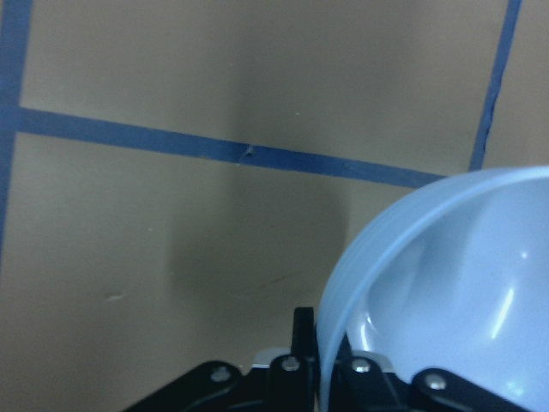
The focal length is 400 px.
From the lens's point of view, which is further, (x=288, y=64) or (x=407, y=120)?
(x=407, y=120)

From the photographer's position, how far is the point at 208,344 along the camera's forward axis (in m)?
0.21

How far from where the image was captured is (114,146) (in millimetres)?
175

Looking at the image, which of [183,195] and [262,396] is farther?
[183,195]

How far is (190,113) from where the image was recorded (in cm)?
18.3

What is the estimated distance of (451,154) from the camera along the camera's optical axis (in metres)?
0.24

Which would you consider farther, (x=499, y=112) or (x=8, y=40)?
(x=499, y=112)

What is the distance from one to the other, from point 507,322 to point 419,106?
4.72 inches

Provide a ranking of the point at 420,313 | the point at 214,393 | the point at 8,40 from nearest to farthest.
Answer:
the point at 214,393
the point at 8,40
the point at 420,313

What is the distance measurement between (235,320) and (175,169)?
0.277 feet

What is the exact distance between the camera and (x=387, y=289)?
0.592ft

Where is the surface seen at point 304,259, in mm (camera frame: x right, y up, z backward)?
(15, -28, -216)

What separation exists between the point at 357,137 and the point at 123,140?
0.12 metres

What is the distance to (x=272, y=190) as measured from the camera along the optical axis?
0.666 feet

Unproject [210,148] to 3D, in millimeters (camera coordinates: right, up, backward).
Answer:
(-31, 28, -189)

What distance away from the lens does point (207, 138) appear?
0.19 metres

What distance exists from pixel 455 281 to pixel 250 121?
12.0 centimetres

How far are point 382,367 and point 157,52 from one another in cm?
15.3

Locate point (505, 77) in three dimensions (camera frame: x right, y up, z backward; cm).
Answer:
(13.8, 7.9, -24.0)

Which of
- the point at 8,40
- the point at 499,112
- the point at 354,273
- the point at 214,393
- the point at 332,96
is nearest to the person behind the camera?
the point at 214,393

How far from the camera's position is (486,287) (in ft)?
0.59

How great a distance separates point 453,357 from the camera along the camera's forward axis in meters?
0.18
